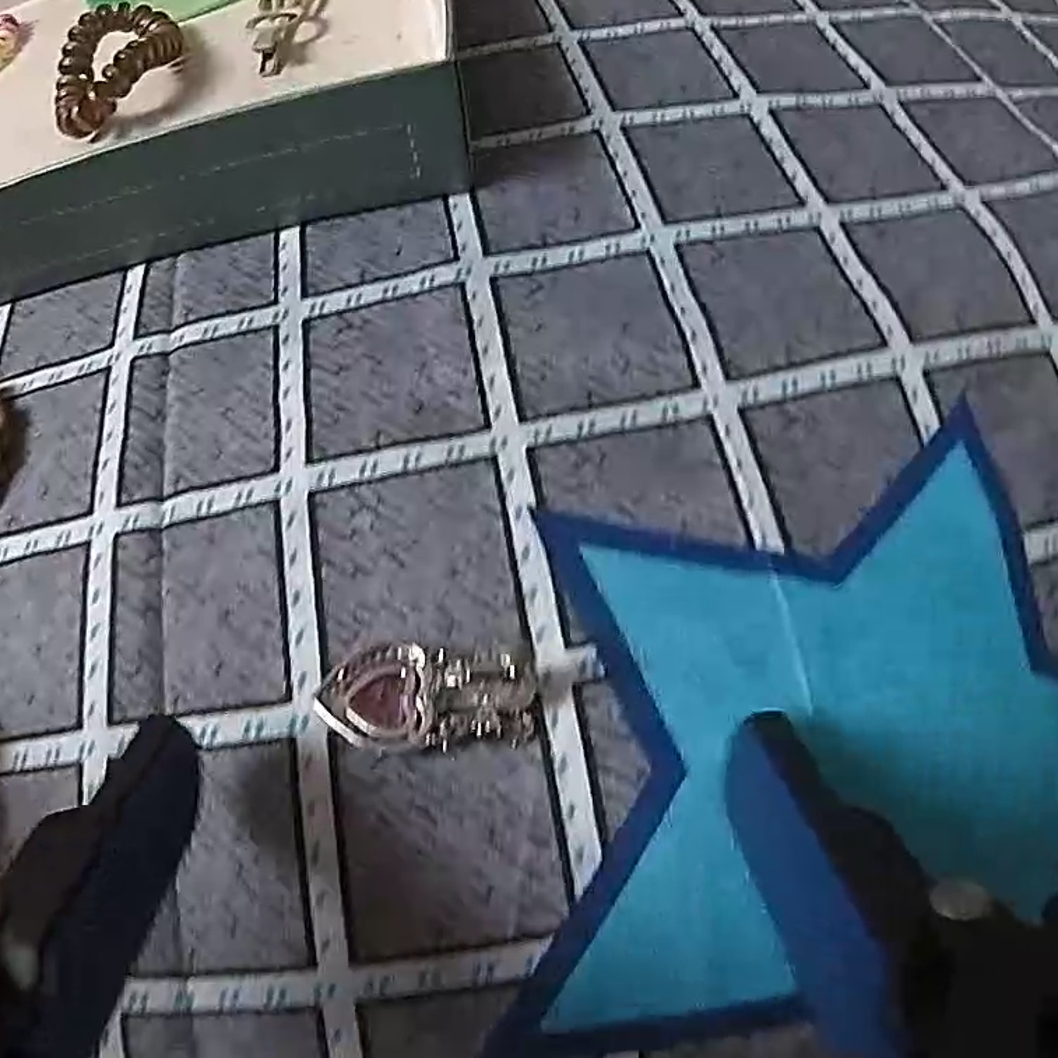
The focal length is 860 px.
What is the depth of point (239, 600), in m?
0.145
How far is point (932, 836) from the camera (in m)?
0.110
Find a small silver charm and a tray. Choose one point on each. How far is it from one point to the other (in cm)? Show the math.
Small silver charm: at (400, 698), depth ≈ 13.3 cm
Tray: at (4, 206), depth ≈ 16.5 cm
Offset in the image plane ≈ 13.4 cm
Depth offset = 16.5 − 13.3 = 3.2 cm
Straight-line distance = √(offset in the image plane² + depth offset²) = √(13.4² + 3.2²) = 13.8 cm
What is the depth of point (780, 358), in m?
0.154
